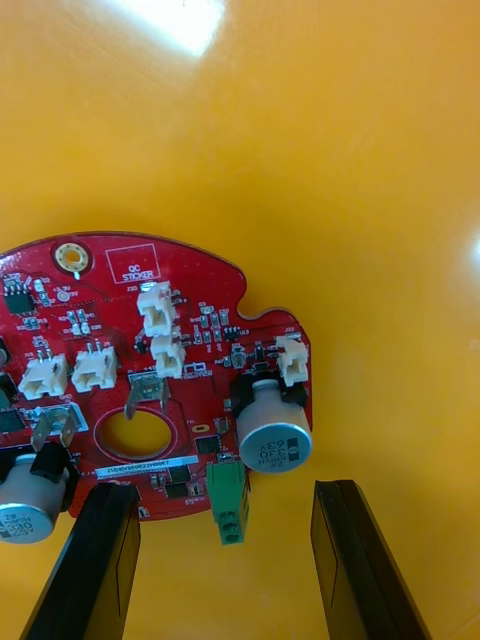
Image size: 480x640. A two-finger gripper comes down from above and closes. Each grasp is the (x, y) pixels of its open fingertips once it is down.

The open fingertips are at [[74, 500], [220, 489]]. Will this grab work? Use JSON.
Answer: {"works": false, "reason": "misses"}

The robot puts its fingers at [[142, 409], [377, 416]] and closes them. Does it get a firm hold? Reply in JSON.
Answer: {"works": true}

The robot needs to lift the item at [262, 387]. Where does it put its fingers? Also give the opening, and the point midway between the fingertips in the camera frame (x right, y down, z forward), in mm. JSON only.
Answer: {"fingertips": [[180, 397], [350, 385]], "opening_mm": 40, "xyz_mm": [8, 19, 91]}

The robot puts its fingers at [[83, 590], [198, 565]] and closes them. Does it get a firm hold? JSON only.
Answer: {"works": false, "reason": "misses"}

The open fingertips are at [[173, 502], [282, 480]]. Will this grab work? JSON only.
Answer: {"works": true}

